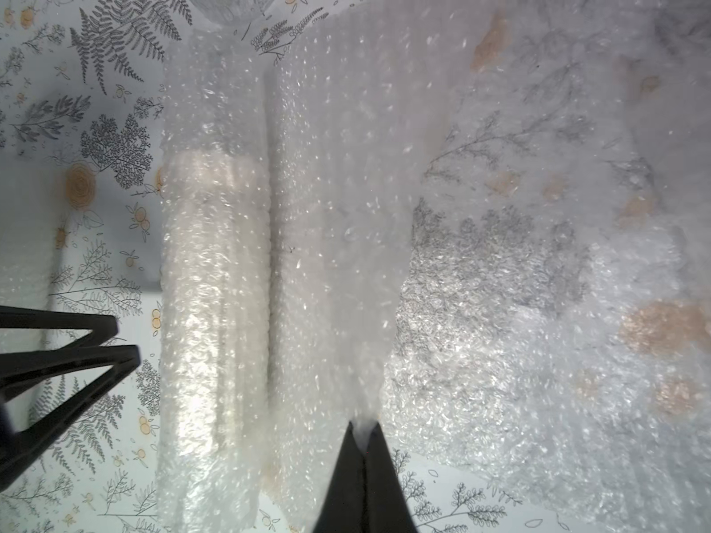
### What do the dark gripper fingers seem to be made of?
They seem to be made of black plastic or rubber.

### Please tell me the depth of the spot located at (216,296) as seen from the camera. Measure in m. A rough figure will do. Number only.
0.19

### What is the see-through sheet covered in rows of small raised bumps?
Bubble wrap

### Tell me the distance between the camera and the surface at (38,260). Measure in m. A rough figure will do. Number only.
0.31

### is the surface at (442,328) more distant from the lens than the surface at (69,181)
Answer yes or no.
no

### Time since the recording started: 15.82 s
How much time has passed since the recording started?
15.82 s

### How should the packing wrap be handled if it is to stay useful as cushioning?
Grip it gently so that its air pockets don't get popped.

